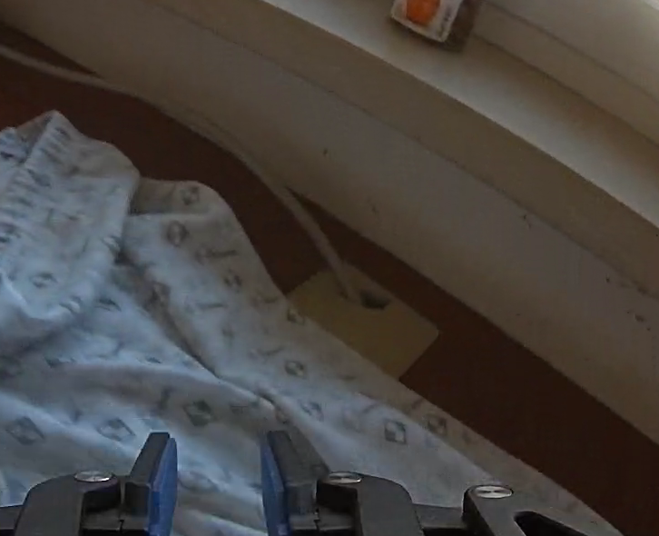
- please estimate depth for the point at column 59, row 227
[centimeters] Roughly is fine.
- around 28 cm
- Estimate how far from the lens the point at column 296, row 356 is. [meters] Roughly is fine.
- around 0.29 m
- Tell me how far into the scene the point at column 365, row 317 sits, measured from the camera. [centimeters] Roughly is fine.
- around 33 cm
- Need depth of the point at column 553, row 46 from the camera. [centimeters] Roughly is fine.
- around 37 cm
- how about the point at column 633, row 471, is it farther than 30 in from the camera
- no
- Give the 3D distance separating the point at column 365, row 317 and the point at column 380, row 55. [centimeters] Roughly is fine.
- around 12 cm
